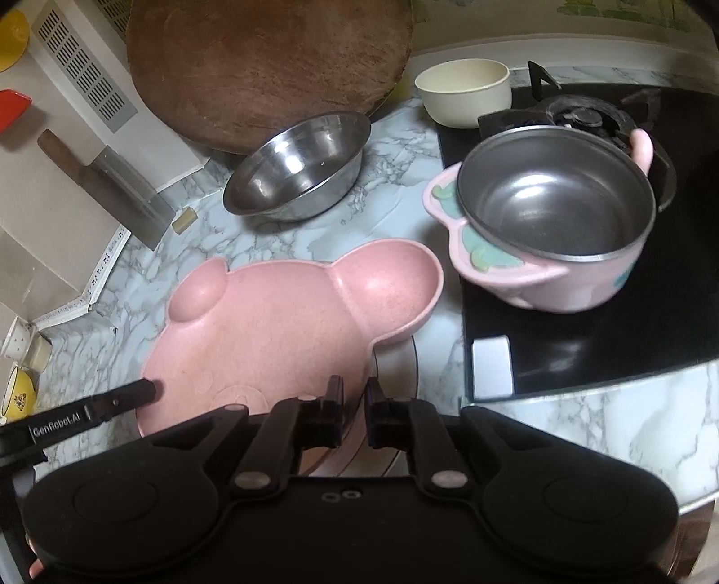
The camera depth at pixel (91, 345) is 447 mm.
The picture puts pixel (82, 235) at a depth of 389 mm.
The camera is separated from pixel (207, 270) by 227 mm.
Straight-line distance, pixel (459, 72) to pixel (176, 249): 473 mm.
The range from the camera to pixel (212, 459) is 62 mm.
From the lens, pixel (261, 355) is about 203 mm away.
